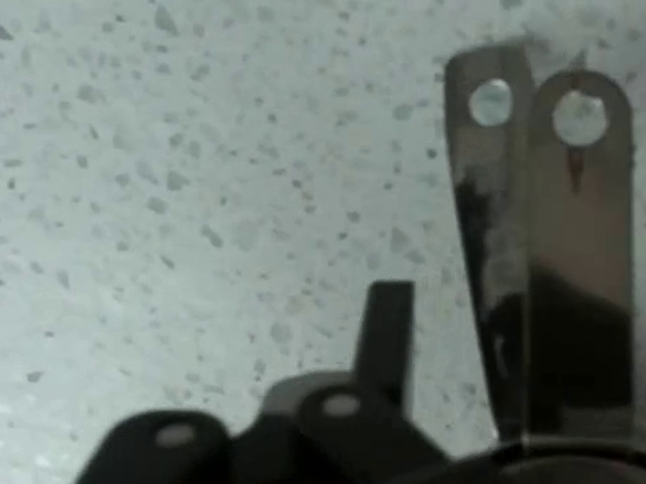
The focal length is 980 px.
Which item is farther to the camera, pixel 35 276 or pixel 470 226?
pixel 35 276

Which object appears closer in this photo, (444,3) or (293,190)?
(444,3)

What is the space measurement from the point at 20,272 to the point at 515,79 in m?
0.11

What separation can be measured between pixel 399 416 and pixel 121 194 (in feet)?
0.33

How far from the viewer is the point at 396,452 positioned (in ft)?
0.36

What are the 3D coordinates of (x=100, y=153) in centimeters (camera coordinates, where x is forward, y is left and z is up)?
(19.7, 4.2, 1.7)

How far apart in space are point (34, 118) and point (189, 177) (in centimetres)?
3.1

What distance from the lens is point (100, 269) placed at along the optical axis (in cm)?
20.8

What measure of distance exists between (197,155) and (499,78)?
0.06 metres

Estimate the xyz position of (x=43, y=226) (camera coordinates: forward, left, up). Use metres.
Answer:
(0.206, 0.056, 0.003)

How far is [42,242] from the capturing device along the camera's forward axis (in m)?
0.21

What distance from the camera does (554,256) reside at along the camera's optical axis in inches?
6.90

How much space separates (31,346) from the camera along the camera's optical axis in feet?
0.72

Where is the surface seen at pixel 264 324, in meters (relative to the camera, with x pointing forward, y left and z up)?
(0.205, 0.012, -0.017)

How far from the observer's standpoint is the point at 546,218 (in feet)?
0.57

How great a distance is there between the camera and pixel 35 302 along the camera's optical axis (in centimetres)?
21.4

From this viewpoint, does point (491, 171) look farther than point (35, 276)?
No

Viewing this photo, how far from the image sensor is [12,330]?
0.715 ft

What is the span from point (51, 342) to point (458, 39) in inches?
4.28

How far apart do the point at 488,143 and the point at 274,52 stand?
4.3 centimetres

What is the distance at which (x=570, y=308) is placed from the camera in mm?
177
